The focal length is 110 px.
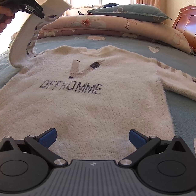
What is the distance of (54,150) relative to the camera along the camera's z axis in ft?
0.449

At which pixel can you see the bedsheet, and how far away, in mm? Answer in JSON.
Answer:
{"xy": [187, 114], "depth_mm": 194}

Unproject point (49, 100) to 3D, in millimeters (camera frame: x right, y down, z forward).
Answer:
(-97, 4, 214)

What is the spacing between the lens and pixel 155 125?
0.542 ft

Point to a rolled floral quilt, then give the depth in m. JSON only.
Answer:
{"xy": [112, 28], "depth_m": 0.754}

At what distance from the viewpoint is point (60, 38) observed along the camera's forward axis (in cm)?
78.1

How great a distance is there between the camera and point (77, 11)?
6.342ft

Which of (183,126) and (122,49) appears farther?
(122,49)

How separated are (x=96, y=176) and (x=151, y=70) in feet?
1.048

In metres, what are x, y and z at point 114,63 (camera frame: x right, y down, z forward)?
(0.054, -0.108, 0.337)

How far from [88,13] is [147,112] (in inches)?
42.22

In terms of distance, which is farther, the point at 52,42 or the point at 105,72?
the point at 52,42

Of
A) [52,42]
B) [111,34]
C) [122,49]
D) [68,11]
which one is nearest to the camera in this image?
[122,49]

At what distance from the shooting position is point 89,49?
449 millimetres

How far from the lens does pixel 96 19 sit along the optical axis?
73.2 cm

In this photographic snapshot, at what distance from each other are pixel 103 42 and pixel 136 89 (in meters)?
0.498

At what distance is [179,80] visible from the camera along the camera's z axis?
277 mm

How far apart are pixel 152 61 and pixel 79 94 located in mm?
302

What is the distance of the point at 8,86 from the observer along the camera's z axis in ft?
0.818
